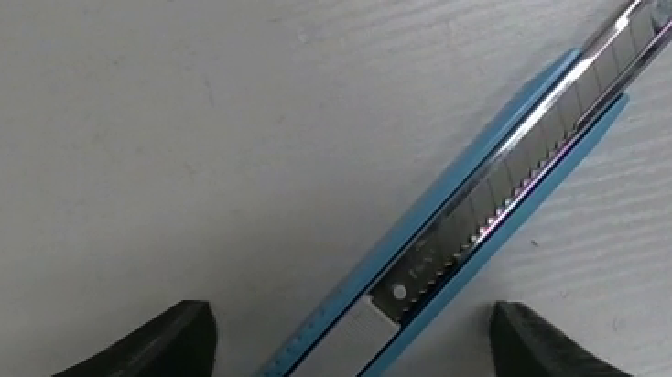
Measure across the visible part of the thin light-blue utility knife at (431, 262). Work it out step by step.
Actual size ≈ 1.8 cm
Opposite edges: (394, 228), (459, 288)
Apparent size = √((459 − 394)² + (288 − 228)²) = 88 px
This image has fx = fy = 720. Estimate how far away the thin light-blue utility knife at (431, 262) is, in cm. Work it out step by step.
Depth = focal length × actual size ÷ apparent size = 720 × 1.8 ÷ 88 = 14.7 cm
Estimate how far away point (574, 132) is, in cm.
14.1
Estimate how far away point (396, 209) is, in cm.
14.8
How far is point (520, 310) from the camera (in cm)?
13.8
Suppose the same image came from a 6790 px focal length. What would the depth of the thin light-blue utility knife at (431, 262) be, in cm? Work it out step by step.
Depth = focal length × actual size ÷ apparent size = 6790 × 1.8 ÷ 88 = 138.9 cm
